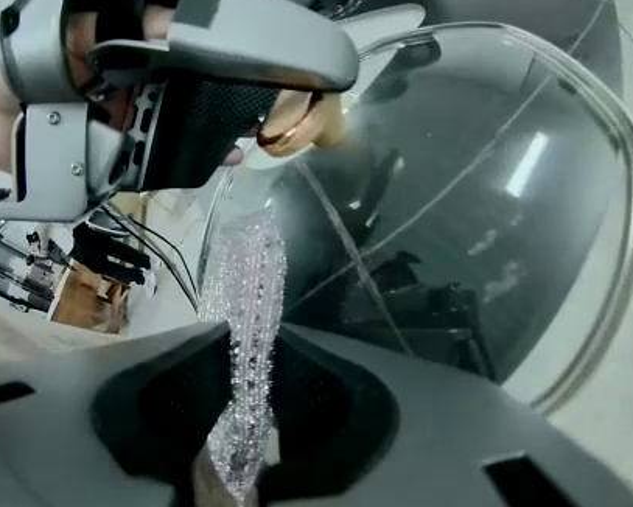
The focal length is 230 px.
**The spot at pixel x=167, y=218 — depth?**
Close to 232.0 cm.

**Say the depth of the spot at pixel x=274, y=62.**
Close to 6.7 cm.

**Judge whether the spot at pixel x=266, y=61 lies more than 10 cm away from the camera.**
No

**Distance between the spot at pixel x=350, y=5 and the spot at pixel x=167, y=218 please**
I get 272.0 cm.

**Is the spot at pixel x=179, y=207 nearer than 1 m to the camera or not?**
No

